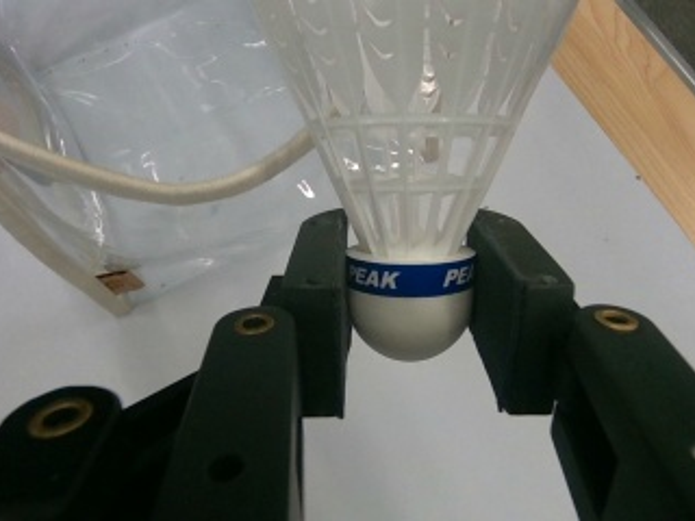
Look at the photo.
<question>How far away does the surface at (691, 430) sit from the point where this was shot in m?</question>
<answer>The depth is 0.051 m.</answer>
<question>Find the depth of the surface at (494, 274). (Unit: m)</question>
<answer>0.087 m.</answer>
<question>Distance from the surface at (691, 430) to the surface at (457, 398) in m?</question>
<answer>Around 0.266 m.</answer>
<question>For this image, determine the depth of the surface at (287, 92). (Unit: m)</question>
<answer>0.360 m.</answer>
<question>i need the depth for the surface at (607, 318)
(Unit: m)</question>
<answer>The depth is 0.074 m.</answer>
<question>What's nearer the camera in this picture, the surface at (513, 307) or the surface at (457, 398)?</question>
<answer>The nearer one is the surface at (513, 307).</answer>
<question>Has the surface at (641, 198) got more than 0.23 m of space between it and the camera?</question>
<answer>yes</answer>
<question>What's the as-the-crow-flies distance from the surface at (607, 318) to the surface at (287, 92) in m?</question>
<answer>approx 0.329 m</answer>
